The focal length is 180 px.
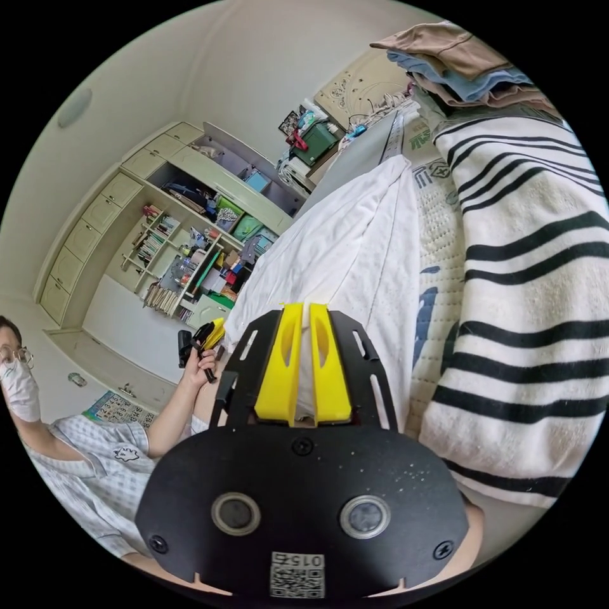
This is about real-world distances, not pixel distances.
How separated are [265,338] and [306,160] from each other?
256.1cm

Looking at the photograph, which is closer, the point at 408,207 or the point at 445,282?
the point at 445,282

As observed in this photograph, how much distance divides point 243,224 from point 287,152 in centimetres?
120.3

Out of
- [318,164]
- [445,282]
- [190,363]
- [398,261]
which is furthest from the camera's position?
[318,164]

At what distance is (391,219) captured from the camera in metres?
0.206

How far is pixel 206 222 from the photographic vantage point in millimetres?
2104

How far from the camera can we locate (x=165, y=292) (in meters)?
1.844

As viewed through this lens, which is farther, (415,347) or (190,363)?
(190,363)

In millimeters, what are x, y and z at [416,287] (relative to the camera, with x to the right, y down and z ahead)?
(100, -18, 139)

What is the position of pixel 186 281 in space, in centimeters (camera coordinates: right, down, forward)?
(-155.5, -34.4, 209.5)

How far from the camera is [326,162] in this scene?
1558 mm

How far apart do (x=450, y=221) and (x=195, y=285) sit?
259.8 centimetres

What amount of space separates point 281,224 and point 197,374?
275.2 cm

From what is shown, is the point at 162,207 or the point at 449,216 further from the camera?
the point at 162,207

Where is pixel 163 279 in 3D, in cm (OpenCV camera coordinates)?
(-199.9, -39.6, 210.6)

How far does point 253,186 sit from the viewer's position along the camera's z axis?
8.170 feet

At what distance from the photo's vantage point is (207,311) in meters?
2.142

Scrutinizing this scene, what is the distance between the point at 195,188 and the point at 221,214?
25.96 inches

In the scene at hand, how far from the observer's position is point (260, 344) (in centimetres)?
8.6

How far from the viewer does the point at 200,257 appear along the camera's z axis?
7.030 ft

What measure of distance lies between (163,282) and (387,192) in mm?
2815

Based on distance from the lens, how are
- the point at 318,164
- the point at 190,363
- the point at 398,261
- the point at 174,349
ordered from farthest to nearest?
the point at 174,349 > the point at 318,164 > the point at 190,363 > the point at 398,261

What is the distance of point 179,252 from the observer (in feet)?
7.616
